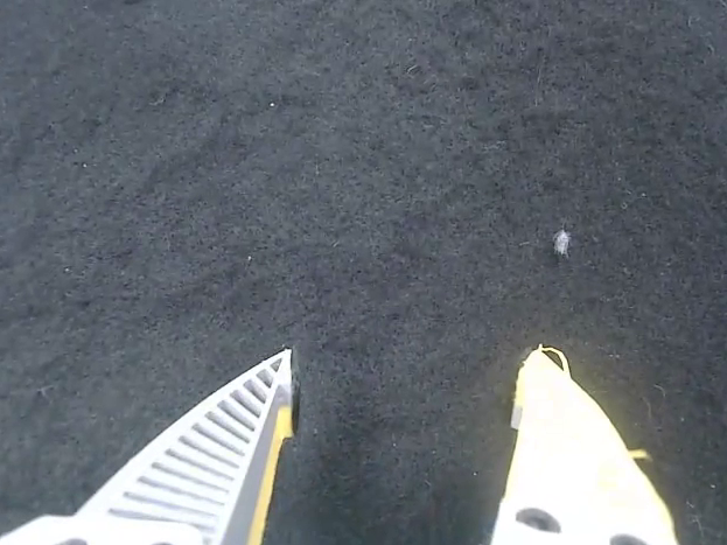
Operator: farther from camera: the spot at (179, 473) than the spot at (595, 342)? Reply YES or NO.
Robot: NO
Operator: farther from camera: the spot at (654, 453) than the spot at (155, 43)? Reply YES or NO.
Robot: NO
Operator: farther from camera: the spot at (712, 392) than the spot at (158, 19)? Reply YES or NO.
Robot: NO
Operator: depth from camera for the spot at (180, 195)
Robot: Somewhere near 20.1 centimetres.
